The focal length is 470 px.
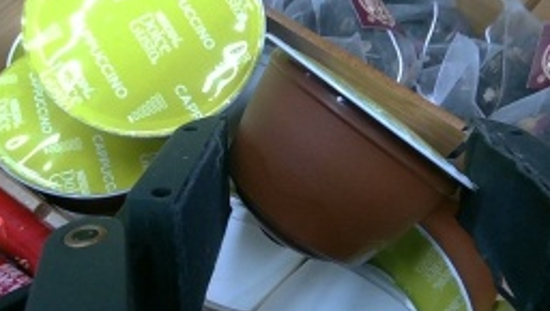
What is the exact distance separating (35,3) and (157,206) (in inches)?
2.65

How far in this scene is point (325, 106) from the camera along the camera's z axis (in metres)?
0.078

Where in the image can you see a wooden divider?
(368, 91)

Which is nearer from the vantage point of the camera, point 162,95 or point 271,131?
point 271,131

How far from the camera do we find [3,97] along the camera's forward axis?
12.7 centimetres

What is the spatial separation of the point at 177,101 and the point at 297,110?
0.116 ft

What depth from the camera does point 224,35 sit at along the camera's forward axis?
10.9 centimetres

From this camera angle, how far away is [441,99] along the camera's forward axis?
12.8cm

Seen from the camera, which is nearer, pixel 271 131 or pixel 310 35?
pixel 271 131

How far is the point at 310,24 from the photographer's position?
5.11 inches

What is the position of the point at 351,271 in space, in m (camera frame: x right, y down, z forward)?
(0.019, 0.029, 0.117)

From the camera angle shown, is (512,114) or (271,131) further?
(512,114)

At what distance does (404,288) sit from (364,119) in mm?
63

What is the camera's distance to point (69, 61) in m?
0.105

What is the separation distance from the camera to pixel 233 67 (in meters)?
0.108

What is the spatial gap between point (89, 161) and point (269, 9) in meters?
0.061

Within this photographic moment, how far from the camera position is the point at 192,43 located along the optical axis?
0.352ft

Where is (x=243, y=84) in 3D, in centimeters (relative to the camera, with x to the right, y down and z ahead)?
(-0.7, -1.6, 10.8)
